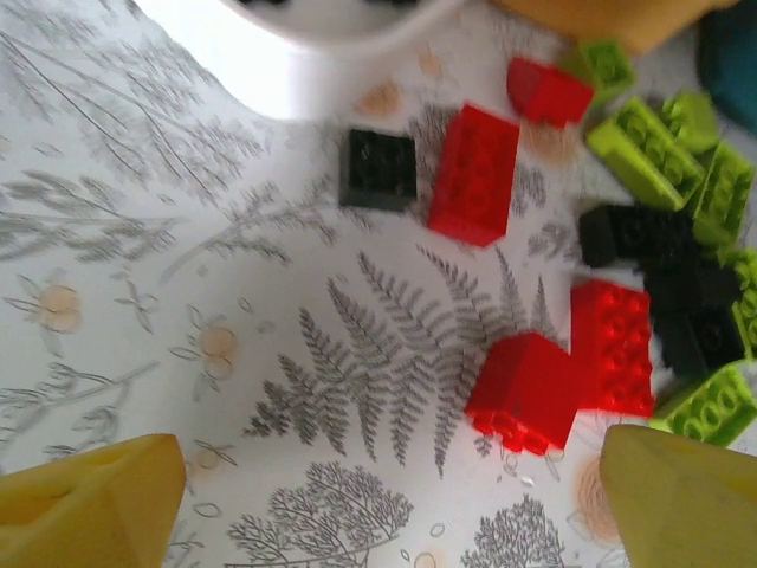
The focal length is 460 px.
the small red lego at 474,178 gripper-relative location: Right by 4.1 centimetres / up by 2.3 centimetres / forward by 14.5 centimetres.
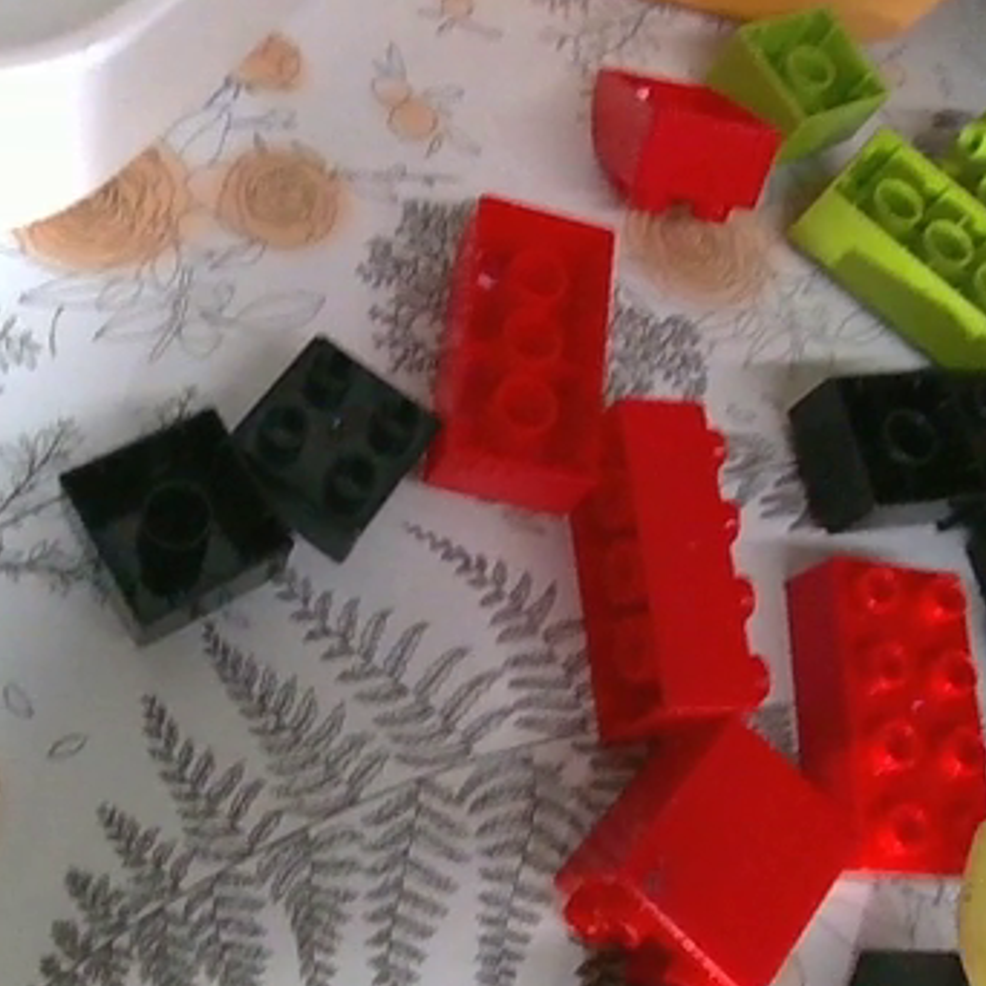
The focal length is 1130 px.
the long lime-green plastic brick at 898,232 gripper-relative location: Right by 12.0 centimetres / up by 0.5 centimetres / forward by 20.8 centimetres.
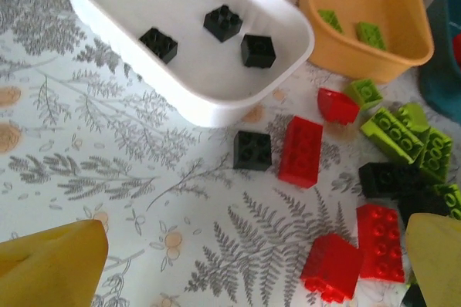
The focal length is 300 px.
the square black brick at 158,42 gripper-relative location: Left by 9.2 centimetres / up by 1.3 centimetres / forward by 23.0 centimetres.
